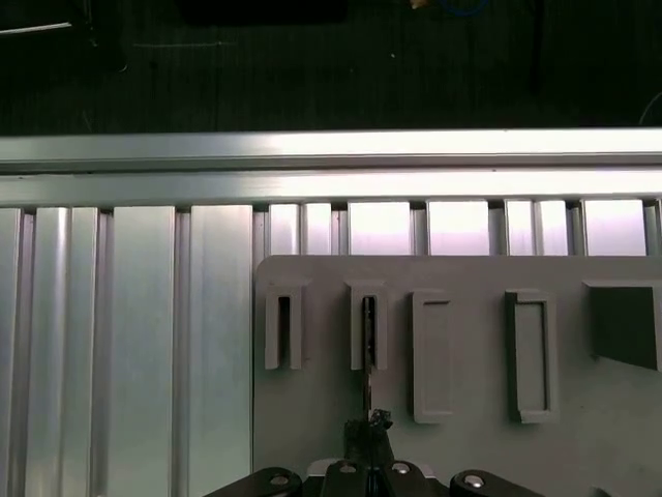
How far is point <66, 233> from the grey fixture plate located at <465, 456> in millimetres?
223
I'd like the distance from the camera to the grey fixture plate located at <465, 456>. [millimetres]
192
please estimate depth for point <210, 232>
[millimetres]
204
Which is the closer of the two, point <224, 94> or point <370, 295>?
point <370, 295>
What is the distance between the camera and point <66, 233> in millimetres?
204
